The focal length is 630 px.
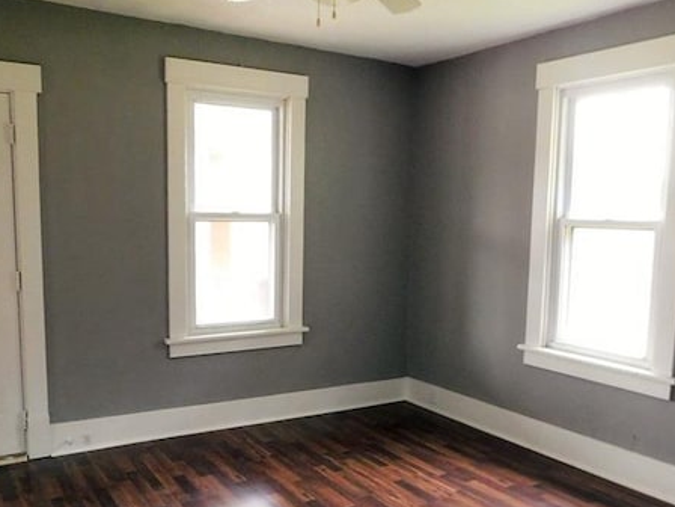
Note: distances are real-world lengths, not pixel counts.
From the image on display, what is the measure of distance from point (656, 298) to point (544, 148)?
43.5 inches

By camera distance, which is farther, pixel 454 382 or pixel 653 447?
pixel 454 382

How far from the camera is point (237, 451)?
3715mm

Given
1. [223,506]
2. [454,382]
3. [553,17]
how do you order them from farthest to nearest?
[454,382] → [553,17] → [223,506]

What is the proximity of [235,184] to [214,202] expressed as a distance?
19cm

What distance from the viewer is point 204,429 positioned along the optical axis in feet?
13.2

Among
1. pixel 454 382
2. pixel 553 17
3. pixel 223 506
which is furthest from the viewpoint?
pixel 454 382

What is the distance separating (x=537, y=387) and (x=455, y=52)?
2.26 metres

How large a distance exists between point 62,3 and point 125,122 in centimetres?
68

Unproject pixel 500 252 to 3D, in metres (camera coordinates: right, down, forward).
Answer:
(1.07, 0.00, 4.16)

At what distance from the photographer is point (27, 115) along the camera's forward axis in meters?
3.41

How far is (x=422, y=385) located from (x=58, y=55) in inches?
129

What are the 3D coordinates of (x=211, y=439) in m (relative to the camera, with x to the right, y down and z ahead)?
(-0.79, 1.17, 3.91)

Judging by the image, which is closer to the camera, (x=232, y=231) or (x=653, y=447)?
(x=653, y=447)

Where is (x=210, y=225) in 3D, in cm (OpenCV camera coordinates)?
(-82, -18, 409)

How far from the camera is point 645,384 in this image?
10.7 ft

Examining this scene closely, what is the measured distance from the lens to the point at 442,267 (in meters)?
4.62

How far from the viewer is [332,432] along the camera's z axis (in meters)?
4.13

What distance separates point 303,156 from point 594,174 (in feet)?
6.01

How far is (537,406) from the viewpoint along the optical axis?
3.89 m

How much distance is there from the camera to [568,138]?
12.4 feet

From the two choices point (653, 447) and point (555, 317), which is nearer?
point (653, 447)

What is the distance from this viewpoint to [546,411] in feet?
12.6
